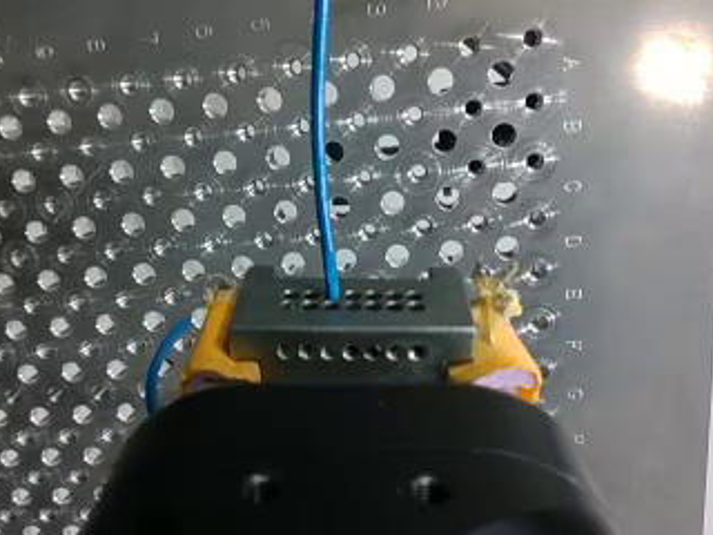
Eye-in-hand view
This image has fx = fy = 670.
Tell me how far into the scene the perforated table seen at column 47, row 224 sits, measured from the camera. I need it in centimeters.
26 centimeters.

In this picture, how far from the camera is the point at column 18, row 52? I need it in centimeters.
24 centimeters.

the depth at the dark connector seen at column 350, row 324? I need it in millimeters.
117 millimeters.

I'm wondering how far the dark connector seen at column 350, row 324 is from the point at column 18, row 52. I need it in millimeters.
195 millimeters.

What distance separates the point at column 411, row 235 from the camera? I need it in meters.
0.25 meters.

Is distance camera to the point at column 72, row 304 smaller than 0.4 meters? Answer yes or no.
Yes.

